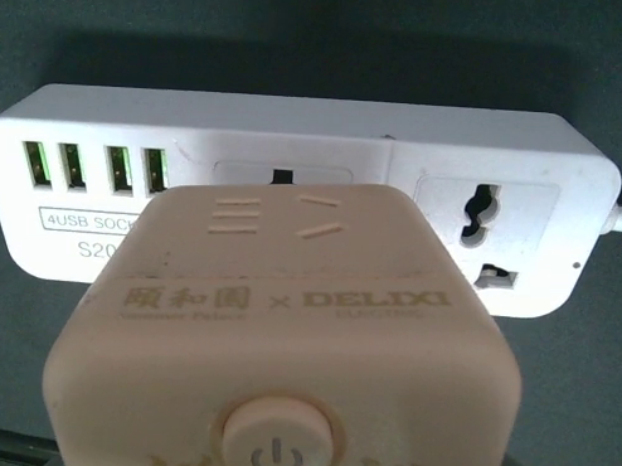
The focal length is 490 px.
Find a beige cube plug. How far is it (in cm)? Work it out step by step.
Location: (283, 380)
Opposite edges: (44, 380), (519, 380)
Size in the image = 519 - 44 = 475 px
True size ≈ 5.6 cm
Depth = focal length × true size / size in the image = 490 × 5.6 / 475 = 5.8 cm
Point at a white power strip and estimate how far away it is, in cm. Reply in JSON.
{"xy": [515, 192], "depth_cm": 11.6}
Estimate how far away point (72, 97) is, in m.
0.13
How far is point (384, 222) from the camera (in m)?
0.08
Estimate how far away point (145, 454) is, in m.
0.06
